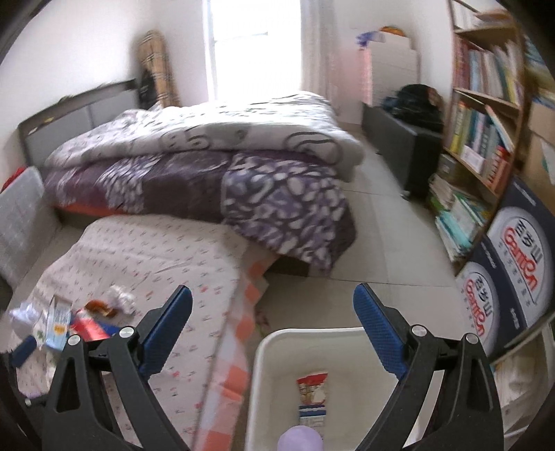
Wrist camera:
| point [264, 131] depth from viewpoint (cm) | 52.4 |
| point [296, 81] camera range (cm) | 194.6 |
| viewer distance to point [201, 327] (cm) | 28.5 |
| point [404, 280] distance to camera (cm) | 63.5 |
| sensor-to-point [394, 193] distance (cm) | 107.4 |
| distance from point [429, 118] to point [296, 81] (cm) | 159.7 |
